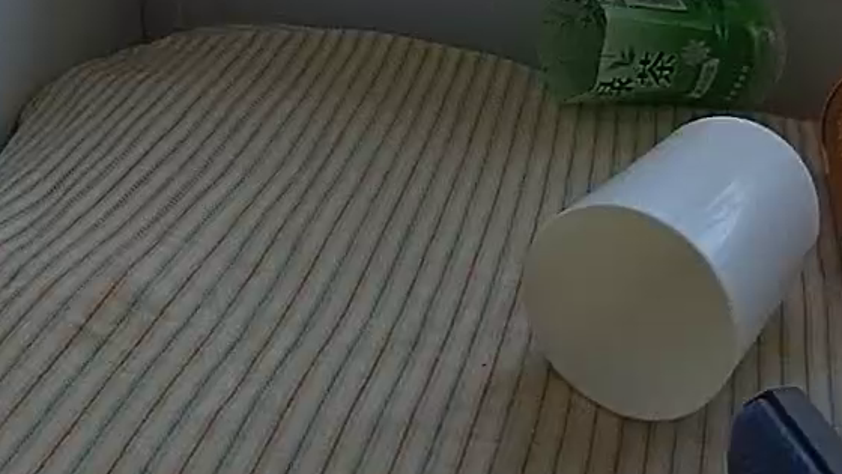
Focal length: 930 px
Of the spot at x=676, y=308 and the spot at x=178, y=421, the spot at x=178, y=421 is lower.
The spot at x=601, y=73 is 30 mm above the bed.
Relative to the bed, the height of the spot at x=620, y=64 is 33 mm.
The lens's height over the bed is 215 mm.
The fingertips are 117 mm off the bed.
